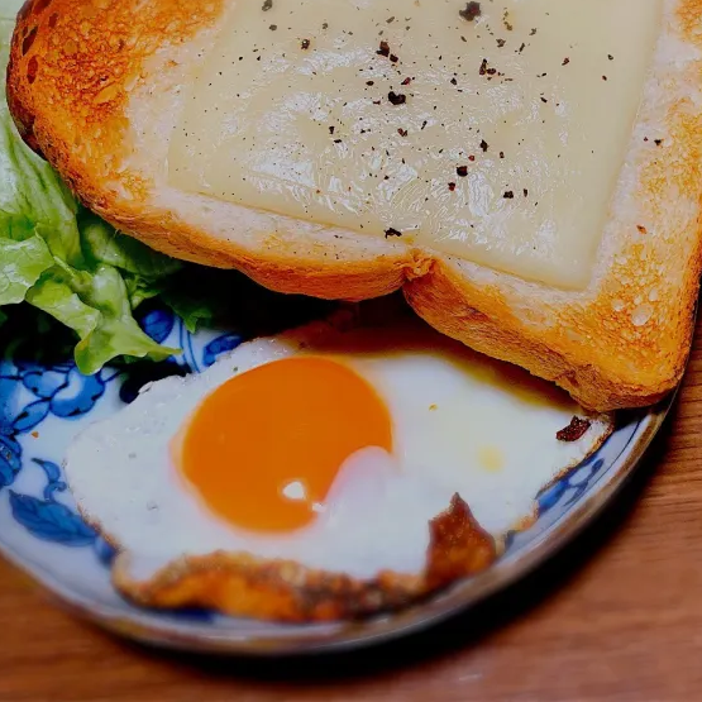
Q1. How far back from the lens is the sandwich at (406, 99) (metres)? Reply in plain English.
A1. 0.263m from the camera.

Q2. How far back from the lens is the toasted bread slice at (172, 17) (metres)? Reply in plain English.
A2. 0.276m from the camera.

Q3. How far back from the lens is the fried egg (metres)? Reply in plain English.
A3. 0.257m from the camera.

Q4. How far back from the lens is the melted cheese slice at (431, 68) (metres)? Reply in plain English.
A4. 0.267m from the camera.

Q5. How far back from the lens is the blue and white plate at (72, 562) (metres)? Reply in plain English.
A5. 0.246m from the camera.

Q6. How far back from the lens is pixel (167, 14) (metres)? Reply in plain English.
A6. 0.277m from the camera.

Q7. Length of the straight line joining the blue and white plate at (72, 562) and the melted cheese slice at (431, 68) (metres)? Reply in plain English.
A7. Roughly 0.109m in a straight line.

